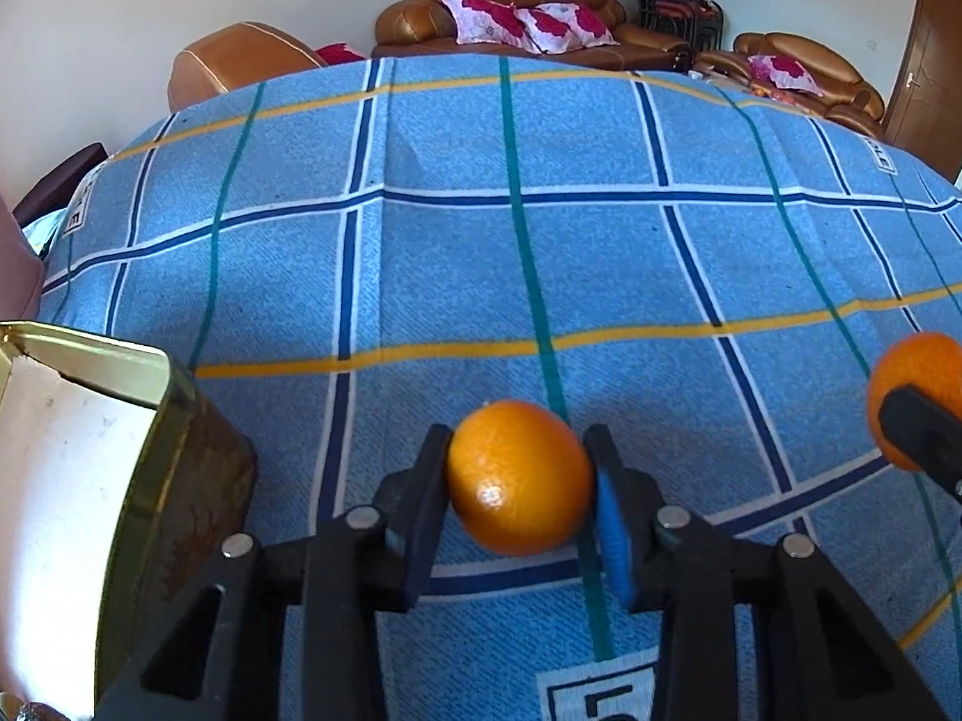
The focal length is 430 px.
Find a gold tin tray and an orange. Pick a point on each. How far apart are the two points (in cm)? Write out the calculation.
Gold tin tray: pixel (191, 484), depth ≈ 8.5 cm
Orange: pixel (516, 468), depth ≈ 9.2 cm
Difference in the image plane ≈ 8.9 cm
Depth difference = 9.2 - 8.5 = 0.7 cm
Straight-line distance = sqrt(difference in the image plane^2 + depth difference^2) = sqrt(8.9^2 + 0.7^2) = 8.9 cm
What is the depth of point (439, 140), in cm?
19.7
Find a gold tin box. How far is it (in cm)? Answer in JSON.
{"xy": [172, 452], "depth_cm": 7.9}
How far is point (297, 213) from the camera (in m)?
0.18
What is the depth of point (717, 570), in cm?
6.0
